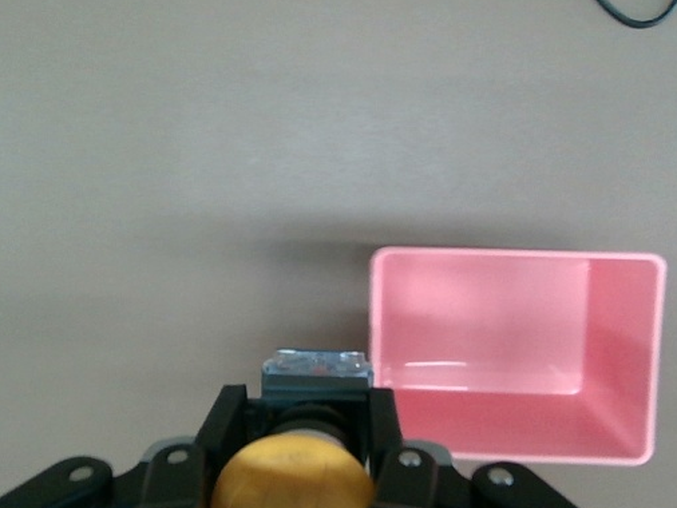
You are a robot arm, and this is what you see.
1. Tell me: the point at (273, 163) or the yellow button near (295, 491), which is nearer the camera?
yellow button near (295, 491)
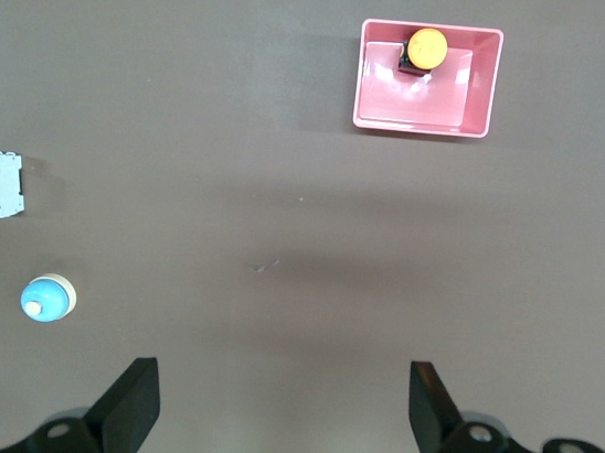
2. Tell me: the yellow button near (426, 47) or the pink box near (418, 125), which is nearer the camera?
yellow button
